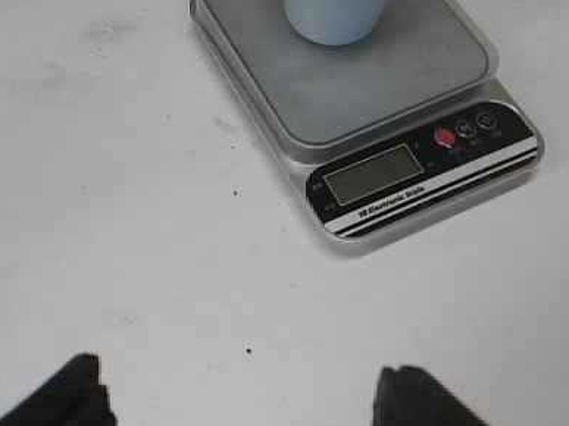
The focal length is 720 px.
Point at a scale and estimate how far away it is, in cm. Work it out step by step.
Location: (393, 131)
Edge pixels: (265, 137), (466, 16)
Size in pixels = √((466 - 265)² + (137 - 16)²) = 235 px
Real size ≈ 14.6 cm
Depth = focal length · real size / size in pixels = 720 · 14.6 / 235 = 44.7 cm
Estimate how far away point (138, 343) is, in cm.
37.3
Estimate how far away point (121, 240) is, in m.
0.400
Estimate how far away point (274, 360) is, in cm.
37.1
